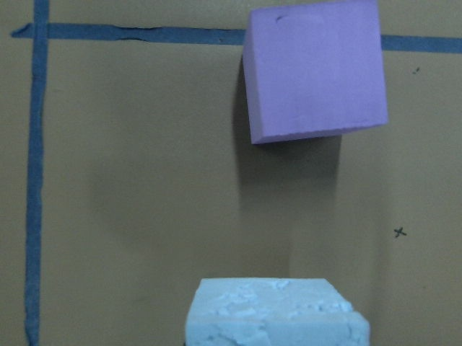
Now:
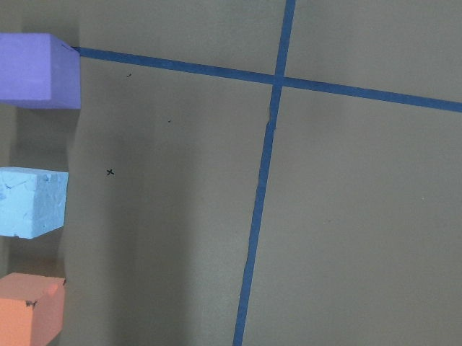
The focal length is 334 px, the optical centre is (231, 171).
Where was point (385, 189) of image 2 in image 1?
out of view
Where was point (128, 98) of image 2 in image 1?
[417, 108]
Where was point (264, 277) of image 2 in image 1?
out of view
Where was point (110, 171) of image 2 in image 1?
[399, 232]
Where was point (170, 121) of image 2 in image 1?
out of view
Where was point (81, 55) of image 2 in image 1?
hidden
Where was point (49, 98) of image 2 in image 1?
[385, 120]
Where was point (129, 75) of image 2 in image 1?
[416, 70]
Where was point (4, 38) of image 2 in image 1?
[290, 14]
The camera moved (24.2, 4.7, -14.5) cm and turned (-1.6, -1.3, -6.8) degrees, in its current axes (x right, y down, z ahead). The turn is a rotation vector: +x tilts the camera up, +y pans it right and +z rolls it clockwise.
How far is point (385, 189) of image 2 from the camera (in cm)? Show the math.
Same point in image 1: out of view, so can't triangulate
Estimated depth ≈ 36.6 cm
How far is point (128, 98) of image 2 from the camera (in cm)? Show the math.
Same point in image 1: (417, 108)
Lens distortion: small
Corrected for the turn = (417, 108) rotated by (1.6, 1.3, 6.8) degrees = (435, 121)
Parallax in x = 435 − 128 = 307 px
Pixels from centre = 435 − 231 = 204 px
Depth = (focal length × move right − pixels from centre × move ahead) ÷ parallax = (334 × 24.2 − 204 × (-14.5)) ÷ 307 = (8082.8 − (-2958)) ÷ 307 = 11040.8 ÷ 307 = 36.0 cm
